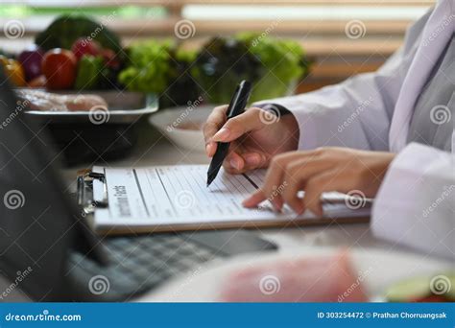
- Seen from the camera, which is farther off, the leafy vegetable at (250, 65) or the white paper form?
[a] the white paper form
[b] the leafy vegetable
- [b] the leafy vegetable
- Looking at this photo, what's the depth of the clipboard at (172, 222)?
[a] 1104 mm
[b] 1885 mm
- [a] 1104 mm
- Range to the laptop keyboard?
[a] 1071 mm
[b] 1741 mm
- [a] 1071 mm
- Which of the two, the spot at pixel (362, 259) or the spot at pixel (314, 113), is further from the camera?
[a] the spot at pixel (314, 113)
[b] the spot at pixel (362, 259)
- [a] the spot at pixel (314, 113)
- Estimate how far from the lens the spot at pixel (313, 185) is.
[a] 621 mm
[b] 1133 mm
[c] 2068 mm
[d] 3776 mm
- [b] 1133 mm
- How much distance separates the camera from the spot at pixel (429, 192)?
[a] 1113 mm
[b] 2150 mm
[c] 298 mm
[d] 576 mm
- [a] 1113 mm
